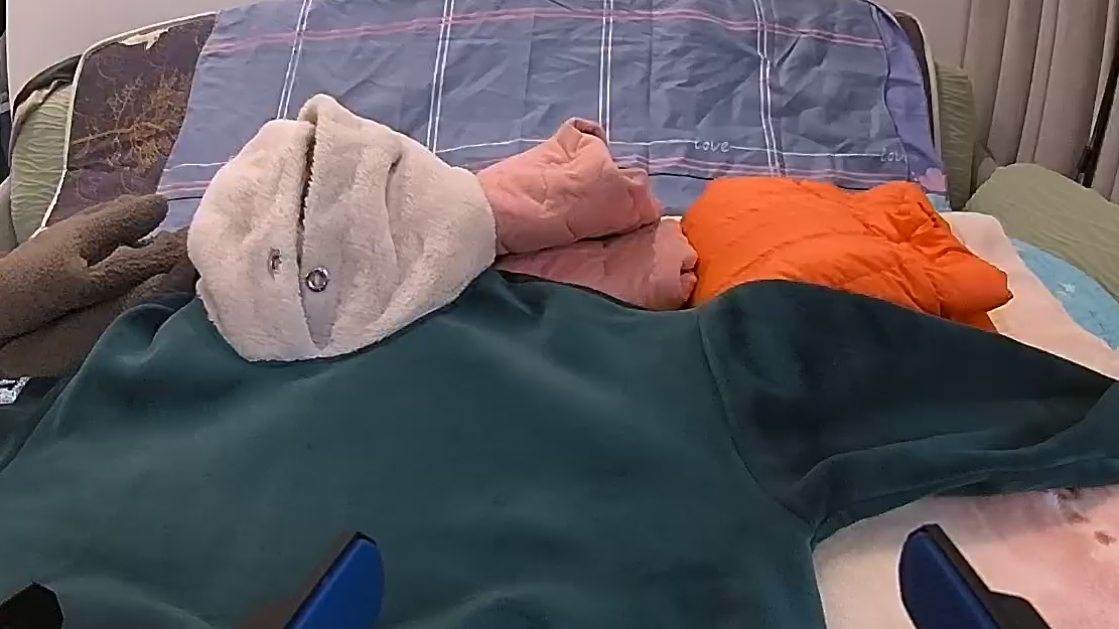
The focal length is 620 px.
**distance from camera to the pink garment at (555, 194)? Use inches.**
16.6 inches

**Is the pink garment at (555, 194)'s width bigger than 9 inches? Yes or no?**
No

